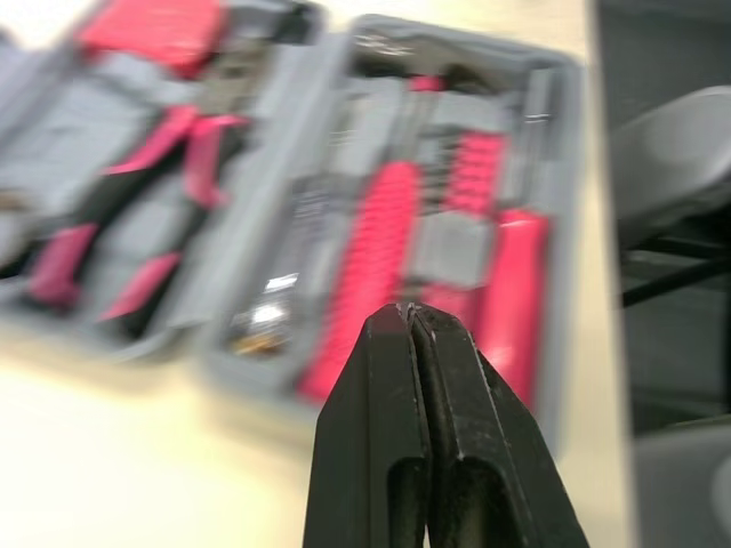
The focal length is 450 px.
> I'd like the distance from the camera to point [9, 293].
Approximately 6.5 inches.
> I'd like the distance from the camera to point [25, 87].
Approximately 8.0 inches.
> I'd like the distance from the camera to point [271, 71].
Approximately 8.7 inches.
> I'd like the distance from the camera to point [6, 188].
Approximately 7.4 inches.
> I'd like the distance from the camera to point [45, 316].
Approximately 6.3 inches.
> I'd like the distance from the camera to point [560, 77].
Approximately 8.9 inches.
